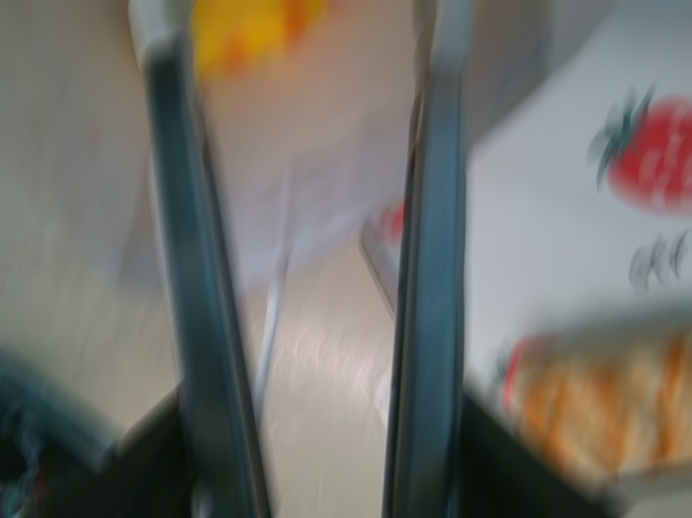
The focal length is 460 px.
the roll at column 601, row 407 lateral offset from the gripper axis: Right: 0.127 m.
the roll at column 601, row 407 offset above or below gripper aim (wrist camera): Down: 0.095 m.
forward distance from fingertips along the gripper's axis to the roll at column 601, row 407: 0.081 m.
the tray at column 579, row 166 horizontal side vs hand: Right.
